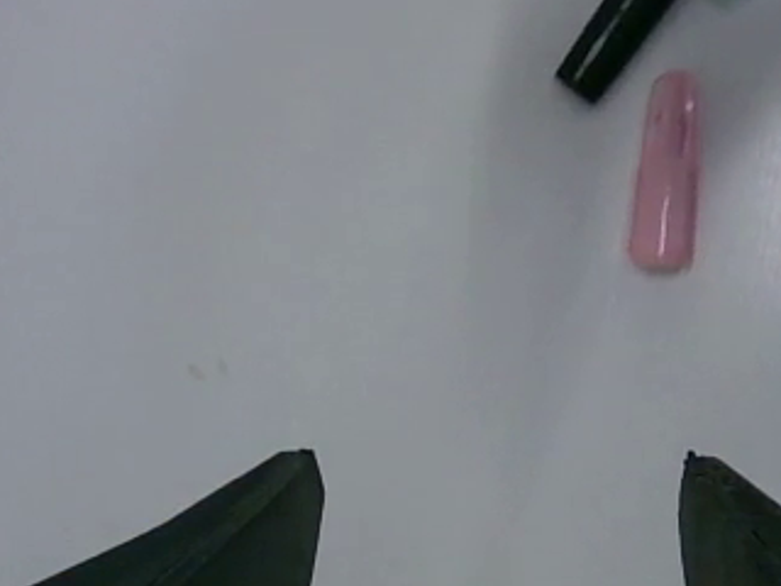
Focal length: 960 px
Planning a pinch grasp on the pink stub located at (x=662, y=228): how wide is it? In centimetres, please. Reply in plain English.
The pink stub located at (x=662, y=228): about 2.6 cm.
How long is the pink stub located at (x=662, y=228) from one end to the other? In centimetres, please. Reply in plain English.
Around 8.8 cm long.
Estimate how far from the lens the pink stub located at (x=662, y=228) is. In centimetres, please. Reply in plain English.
About 41.0 cm.
